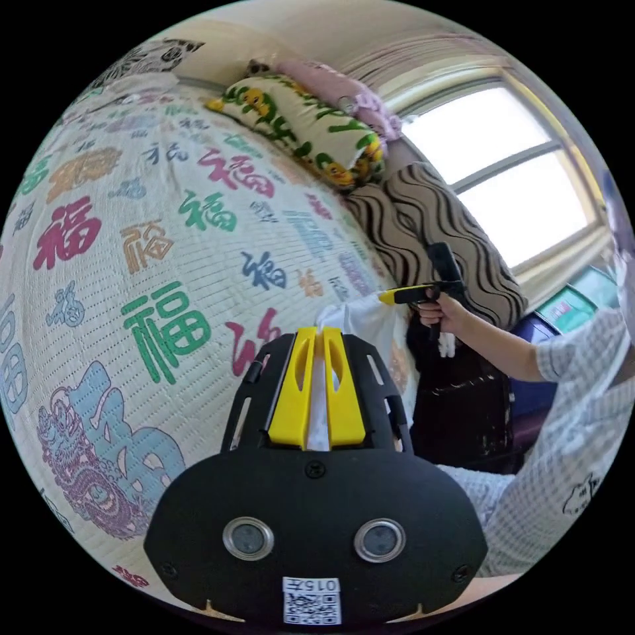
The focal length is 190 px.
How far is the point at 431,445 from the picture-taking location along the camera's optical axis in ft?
1.812

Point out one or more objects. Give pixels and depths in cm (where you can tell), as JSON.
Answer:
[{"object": "bright window", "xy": [510, 172]}, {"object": "checked sleeve", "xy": [559, 357]}, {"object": "wide bed cover", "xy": [166, 264], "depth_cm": 17.8}]

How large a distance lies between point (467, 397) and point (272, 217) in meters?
0.907

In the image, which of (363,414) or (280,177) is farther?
(280,177)

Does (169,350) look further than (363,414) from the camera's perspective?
Yes

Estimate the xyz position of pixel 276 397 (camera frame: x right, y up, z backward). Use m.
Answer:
(-0.018, -0.031, -0.075)

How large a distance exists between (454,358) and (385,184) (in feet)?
3.164

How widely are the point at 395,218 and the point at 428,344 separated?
0.613 metres

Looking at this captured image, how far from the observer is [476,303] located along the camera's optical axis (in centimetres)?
73.1

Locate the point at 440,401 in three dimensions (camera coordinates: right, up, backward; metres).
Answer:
(0.513, -0.328, -0.648)

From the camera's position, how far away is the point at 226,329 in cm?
21.4

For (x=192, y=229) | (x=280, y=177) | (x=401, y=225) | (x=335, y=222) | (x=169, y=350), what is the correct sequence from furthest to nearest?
1. (x=401, y=225)
2. (x=335, y=222)
3. (x=280, y=177)
4. (x=192, y=229)
5. (x=169, y=350)

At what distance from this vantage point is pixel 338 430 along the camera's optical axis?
0.204 ft

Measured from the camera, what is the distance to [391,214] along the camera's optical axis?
2.555ft

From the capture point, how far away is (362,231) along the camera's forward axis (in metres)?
0.815

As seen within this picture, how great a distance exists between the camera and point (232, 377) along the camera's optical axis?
199mm

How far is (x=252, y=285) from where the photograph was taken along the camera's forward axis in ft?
0.862

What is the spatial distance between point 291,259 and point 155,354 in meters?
0.280
